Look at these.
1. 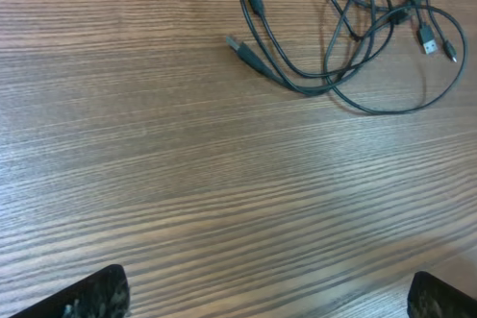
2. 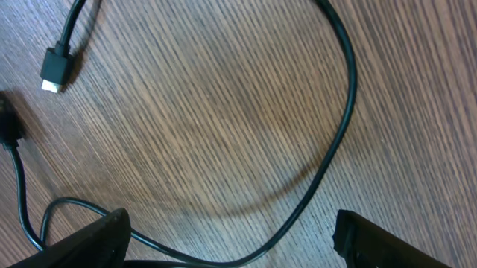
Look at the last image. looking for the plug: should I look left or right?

Left.

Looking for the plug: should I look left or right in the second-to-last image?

Right.

